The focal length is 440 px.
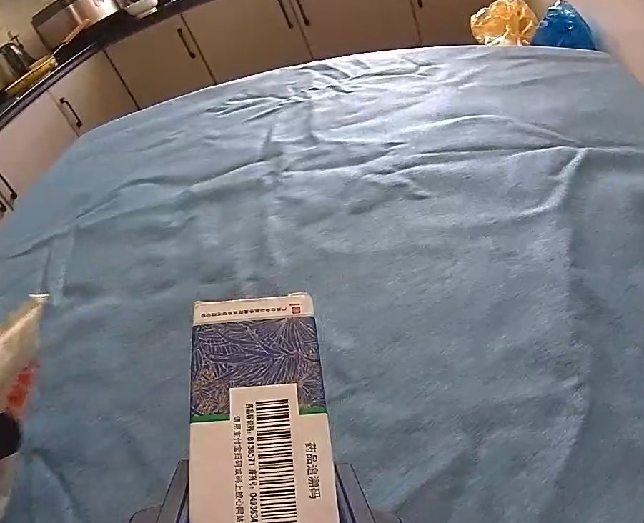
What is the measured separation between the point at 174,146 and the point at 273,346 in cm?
34.8

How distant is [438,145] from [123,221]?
0.800 feet

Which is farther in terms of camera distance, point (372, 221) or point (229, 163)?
point (229, 163)

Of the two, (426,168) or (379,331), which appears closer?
(379,331)

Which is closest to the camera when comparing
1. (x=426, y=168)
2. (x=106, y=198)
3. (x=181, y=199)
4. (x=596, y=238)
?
(x=596, y=238)

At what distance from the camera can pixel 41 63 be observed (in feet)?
4.168

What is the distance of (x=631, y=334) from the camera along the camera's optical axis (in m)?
0.159

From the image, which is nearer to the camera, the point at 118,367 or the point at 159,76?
the point at 118,367

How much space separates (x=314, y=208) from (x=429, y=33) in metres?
1.272

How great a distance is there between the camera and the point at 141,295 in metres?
0.252

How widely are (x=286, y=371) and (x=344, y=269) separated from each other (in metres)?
0.121

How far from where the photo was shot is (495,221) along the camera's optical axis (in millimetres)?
225

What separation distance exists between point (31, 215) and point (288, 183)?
0.321 m

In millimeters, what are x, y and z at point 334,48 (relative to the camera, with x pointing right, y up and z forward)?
(64, 719, 1349)

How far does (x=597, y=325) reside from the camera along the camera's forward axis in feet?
0.547

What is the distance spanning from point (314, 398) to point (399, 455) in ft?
0.218

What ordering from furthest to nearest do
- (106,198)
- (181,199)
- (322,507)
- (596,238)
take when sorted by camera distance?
(106,198), (181,199), (596,238), (322,507)

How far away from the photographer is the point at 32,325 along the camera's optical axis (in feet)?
0.547

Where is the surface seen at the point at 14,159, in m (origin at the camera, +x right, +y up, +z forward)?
(-0.852, 0.347, 1.020)

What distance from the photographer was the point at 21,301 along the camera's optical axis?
0.294 metres

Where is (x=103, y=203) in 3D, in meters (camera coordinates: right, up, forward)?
(-0.194, 0.061, 0.363)

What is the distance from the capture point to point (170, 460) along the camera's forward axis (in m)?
0.166

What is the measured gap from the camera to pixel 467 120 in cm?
30.9
